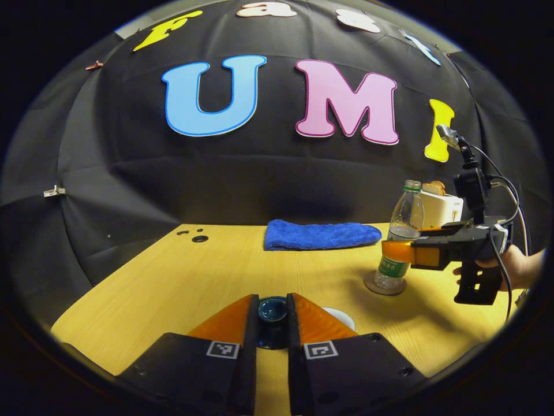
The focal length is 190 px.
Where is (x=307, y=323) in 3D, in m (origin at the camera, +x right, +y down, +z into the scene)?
(0.019, 0.078, 0.088)

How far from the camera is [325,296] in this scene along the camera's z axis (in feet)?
0.957

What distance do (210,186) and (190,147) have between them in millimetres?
164

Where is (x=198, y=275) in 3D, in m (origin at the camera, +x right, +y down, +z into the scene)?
(-0.172, 0.168, 0.351)

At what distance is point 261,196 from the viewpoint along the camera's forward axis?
1.949ft

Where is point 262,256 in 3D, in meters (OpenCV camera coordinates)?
(-0.037, 0.141, 0.455)

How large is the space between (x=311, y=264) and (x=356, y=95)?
58.1 cm

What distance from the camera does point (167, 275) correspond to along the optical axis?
33.3 centimetres

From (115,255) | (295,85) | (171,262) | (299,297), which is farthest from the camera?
(115,255)

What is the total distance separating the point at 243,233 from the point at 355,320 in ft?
1.510

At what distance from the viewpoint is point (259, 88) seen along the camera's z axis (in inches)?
17.29

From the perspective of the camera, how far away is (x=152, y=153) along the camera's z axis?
489 millimetres

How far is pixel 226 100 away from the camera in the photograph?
44.3cm

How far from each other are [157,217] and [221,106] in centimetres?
51.6

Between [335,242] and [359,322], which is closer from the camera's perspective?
[359,322]

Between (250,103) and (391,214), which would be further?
(391,214)

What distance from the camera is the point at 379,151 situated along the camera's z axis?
51.8 cm

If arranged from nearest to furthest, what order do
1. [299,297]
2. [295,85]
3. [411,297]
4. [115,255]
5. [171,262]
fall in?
[299,297]
[411,297]
[171,262]
[295,85]
[115,255]

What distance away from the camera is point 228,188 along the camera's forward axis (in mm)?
579

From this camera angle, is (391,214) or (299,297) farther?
(391,214)

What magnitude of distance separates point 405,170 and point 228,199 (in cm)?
64.9

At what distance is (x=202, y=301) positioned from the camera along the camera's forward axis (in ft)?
0.875

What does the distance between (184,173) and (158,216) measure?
9.46 inches
